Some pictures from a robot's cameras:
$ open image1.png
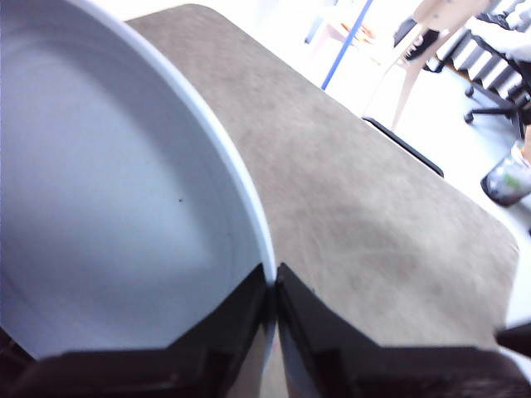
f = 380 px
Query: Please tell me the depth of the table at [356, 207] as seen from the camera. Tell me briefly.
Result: Roughly 23.7 inches from the viewpoint.
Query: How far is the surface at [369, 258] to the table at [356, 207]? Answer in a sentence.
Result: I'd say 3.5 inches.
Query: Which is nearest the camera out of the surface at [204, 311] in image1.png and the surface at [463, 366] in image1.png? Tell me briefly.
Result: the surface at [463, 366] in image1.png
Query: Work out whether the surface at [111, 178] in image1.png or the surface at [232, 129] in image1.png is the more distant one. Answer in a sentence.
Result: The surface at [232, 129] in image1.png is further away.
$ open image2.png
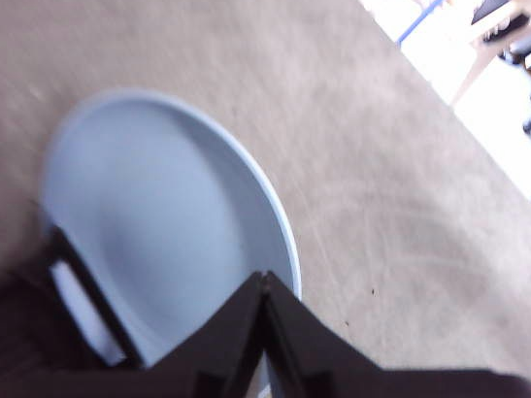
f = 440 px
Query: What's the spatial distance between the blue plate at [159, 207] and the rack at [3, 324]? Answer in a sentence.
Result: My estimate is 5.6 inches.
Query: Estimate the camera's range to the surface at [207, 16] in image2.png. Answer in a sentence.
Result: The depth is 21.9 inches.
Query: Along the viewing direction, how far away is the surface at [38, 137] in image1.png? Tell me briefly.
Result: Roughly 6.0 inches.
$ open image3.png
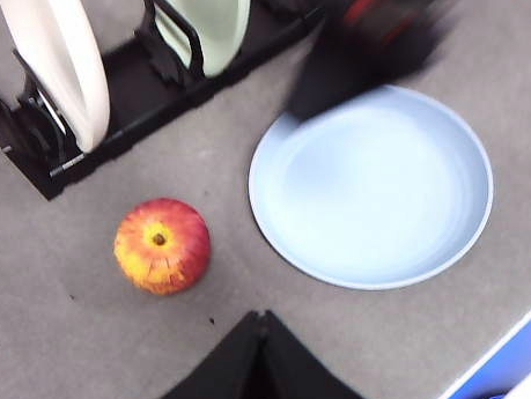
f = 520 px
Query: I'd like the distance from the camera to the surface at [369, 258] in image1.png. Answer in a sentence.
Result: The camera is 21.6 inches from the surface at [369, 258] in image1.png.
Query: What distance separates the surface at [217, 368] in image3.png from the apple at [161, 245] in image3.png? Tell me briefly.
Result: Looks like 12.9 inches.
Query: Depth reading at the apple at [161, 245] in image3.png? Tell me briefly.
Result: 16.3 inches, roughly.
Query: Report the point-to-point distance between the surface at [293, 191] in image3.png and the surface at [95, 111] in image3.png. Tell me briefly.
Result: approx 7.0 inches
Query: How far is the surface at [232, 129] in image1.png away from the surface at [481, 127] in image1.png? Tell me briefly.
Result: ~111.4 inches
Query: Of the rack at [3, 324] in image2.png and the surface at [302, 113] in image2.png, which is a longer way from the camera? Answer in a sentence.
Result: It would be the surface at [302, 113] in image2.png.
